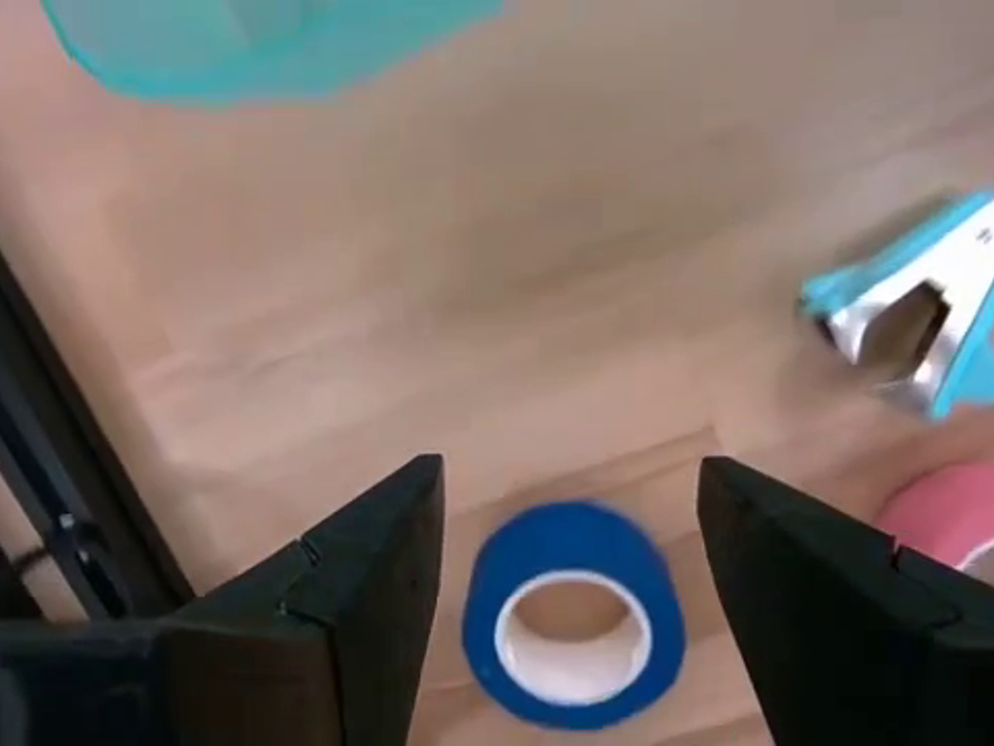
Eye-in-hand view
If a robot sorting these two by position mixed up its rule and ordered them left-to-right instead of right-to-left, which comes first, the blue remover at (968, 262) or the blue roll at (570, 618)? the blue roll
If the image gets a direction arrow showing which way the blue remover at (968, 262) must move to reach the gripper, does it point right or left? left
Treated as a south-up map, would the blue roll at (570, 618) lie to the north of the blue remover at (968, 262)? yes
